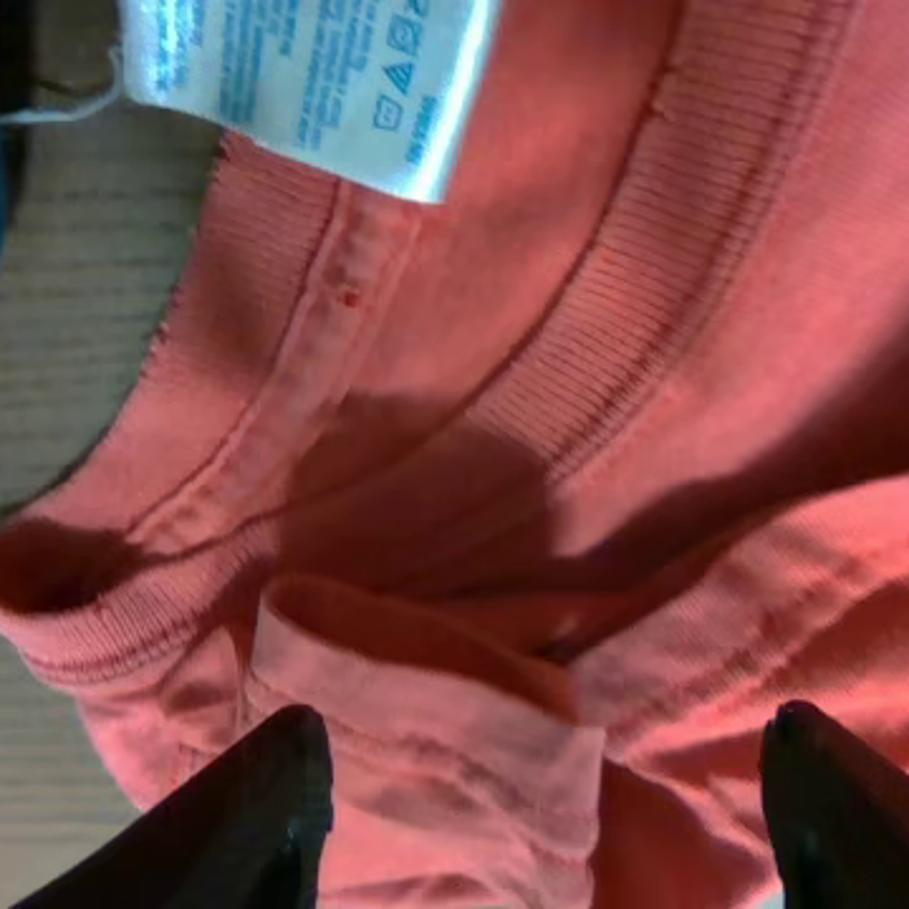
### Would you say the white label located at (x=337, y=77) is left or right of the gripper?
left

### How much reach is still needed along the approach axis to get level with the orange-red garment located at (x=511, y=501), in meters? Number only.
0.039

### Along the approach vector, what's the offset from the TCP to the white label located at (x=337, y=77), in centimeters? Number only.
2.4

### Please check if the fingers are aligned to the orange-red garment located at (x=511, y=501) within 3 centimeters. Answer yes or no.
Yes.

